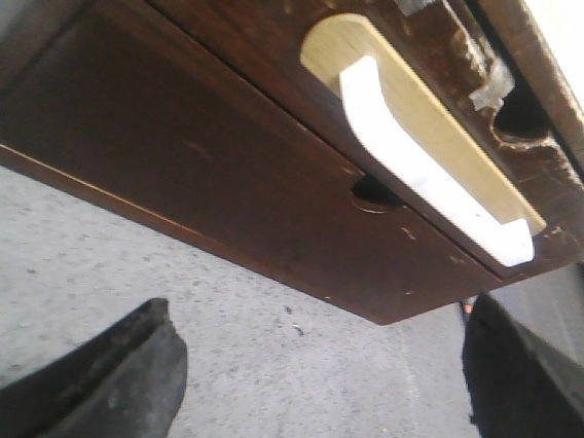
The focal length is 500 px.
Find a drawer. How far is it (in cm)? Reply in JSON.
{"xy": [124, 115], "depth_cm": 20.4}
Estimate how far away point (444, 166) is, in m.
0.240
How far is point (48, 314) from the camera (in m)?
0.216
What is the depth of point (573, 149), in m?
0.244
